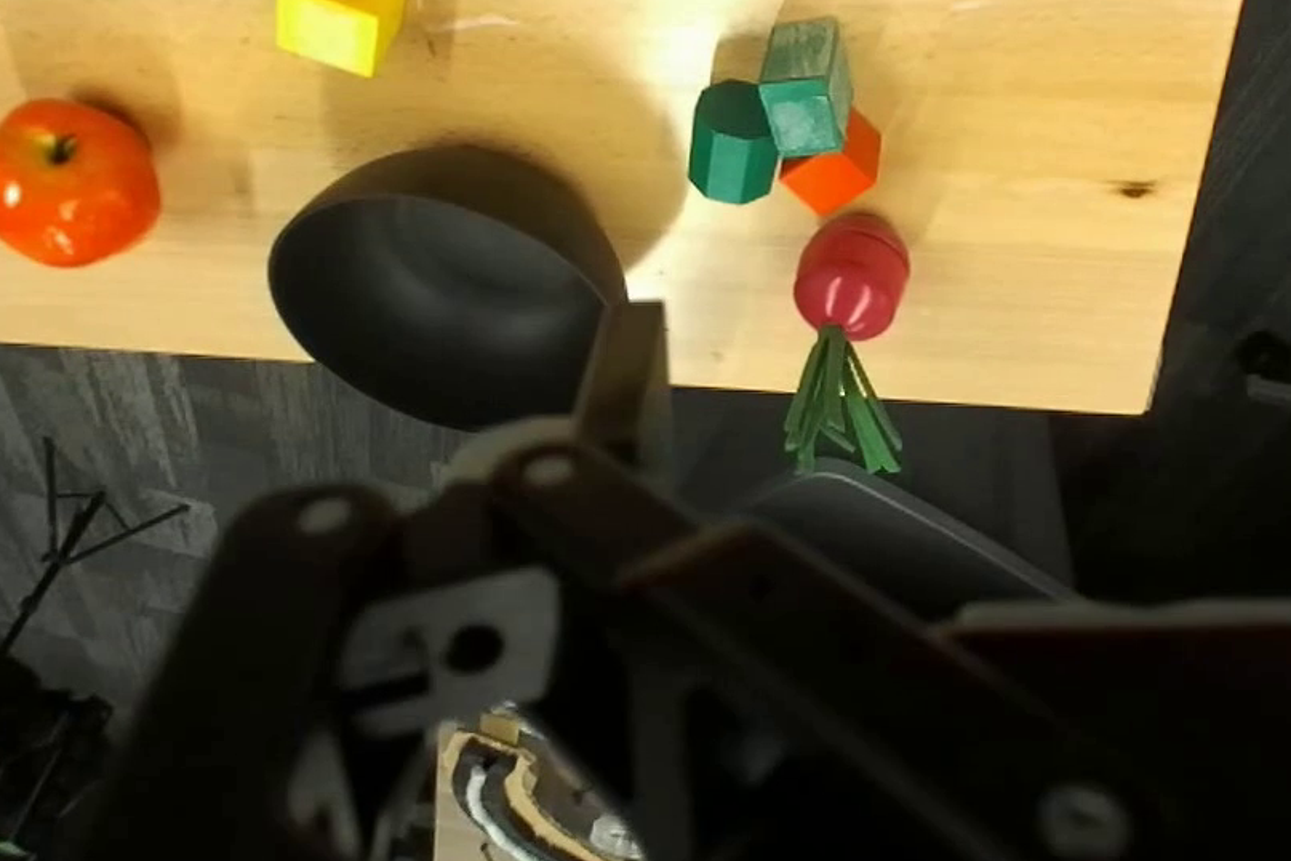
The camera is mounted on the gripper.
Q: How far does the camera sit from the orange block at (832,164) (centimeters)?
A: 49.1
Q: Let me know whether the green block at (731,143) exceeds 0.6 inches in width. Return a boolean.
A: true
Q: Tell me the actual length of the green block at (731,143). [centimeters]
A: 5.2
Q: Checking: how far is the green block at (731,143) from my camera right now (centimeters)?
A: 48.1
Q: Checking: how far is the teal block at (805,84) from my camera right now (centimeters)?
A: 45.0
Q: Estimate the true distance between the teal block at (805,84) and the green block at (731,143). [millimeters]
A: 47
